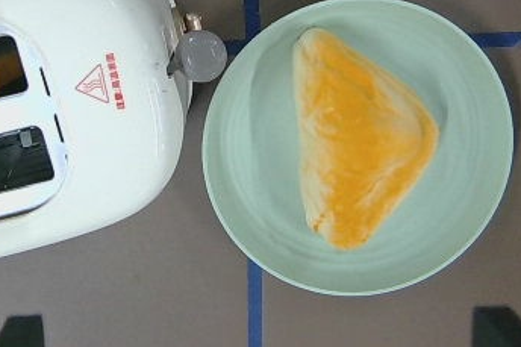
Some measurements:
Straight-line distance, gripper fingertips to the pale green plate near (250, 146)?
Something like 12.3 inches.

